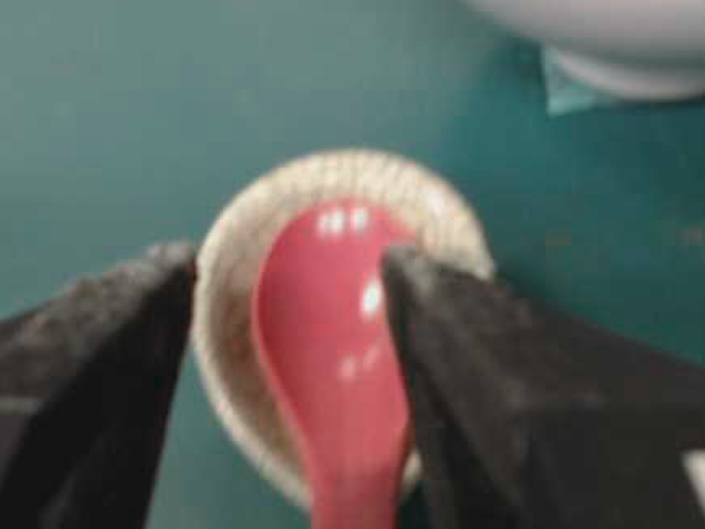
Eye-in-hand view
> The spot at pixel [683, 20] or the spot at pixel [21, 74], which one's closer?
The spot at pixel [683, 20]
> Between the spot at pixel [217, 231] and the spot at pixel [326, 445], which is at greater depth?
The spot at pixel [217, 231]
> Does the gap between the lens and the spot at pixel [370, 432] exceed 40 cm? Answer yes or no.
No
> Could you figure out which of the spot at pixel [665, 287] and the spot at pixel [339, 464] is farther away?
The spot at pixel [665, 287]
